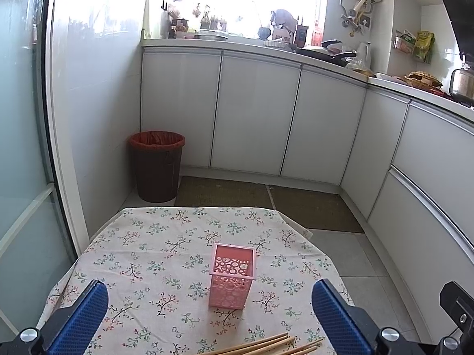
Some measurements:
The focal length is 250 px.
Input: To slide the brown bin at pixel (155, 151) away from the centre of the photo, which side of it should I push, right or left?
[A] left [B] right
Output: [B] right
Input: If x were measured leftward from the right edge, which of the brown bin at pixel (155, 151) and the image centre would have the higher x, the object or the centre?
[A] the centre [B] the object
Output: [B] the object
